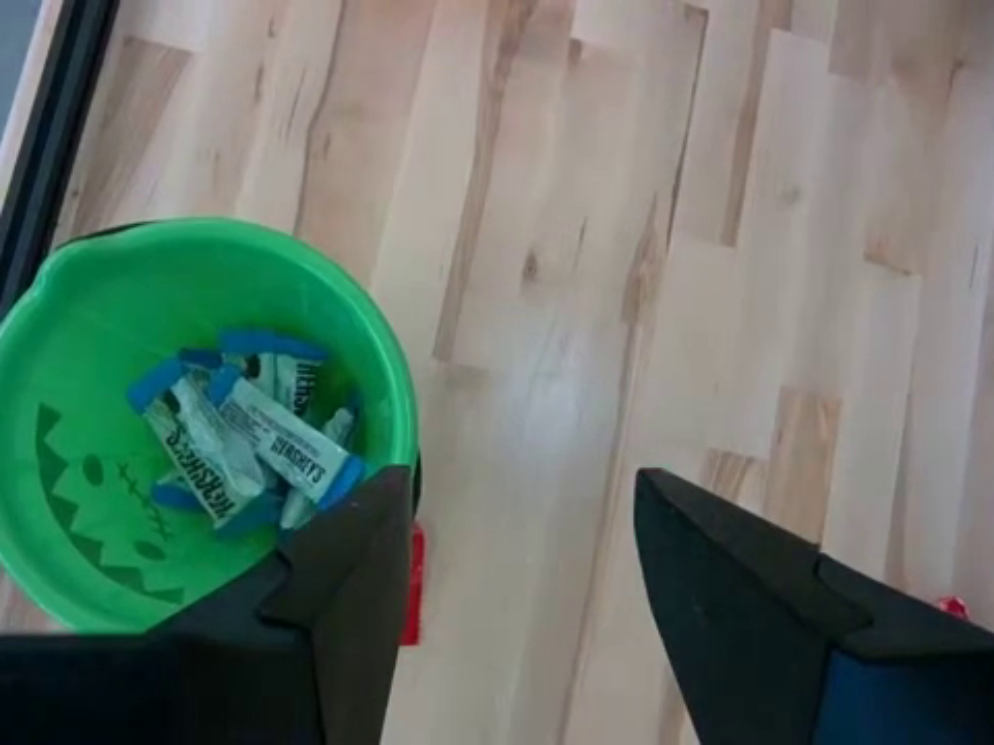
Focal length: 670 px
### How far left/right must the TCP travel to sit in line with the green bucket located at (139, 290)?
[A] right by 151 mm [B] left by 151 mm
B

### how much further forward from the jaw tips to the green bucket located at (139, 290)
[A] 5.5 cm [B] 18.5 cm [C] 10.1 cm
B

